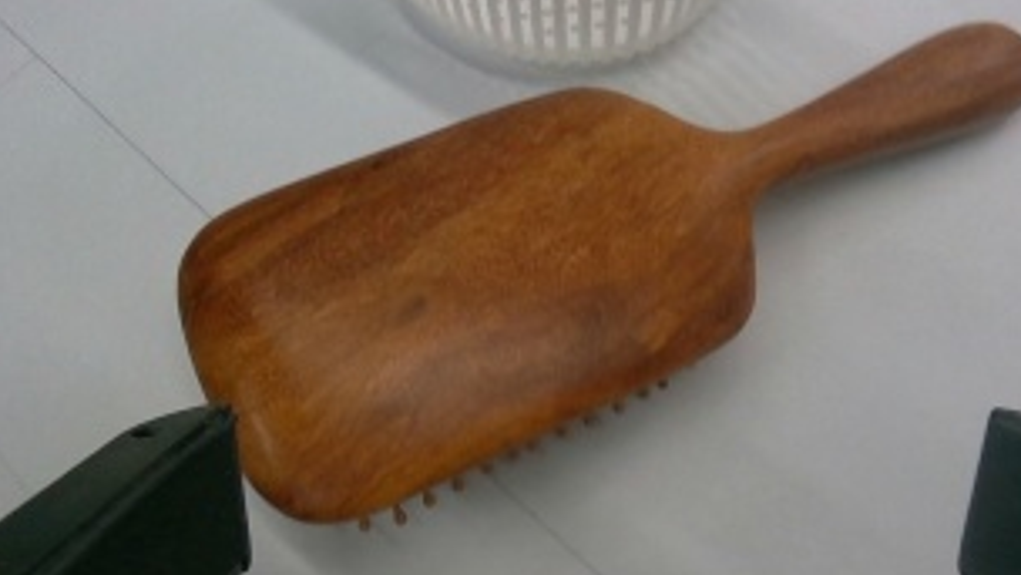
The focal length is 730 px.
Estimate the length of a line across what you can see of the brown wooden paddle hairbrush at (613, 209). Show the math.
Actual span: about 7.7 cm
Endpoints: (556, 95), (691, 366)
Span in pixels = sqrt((691 - 556)^2 + (366 - 95)^2) = 303 px
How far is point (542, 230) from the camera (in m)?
0.17
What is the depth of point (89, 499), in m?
0.07
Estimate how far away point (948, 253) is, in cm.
20.2
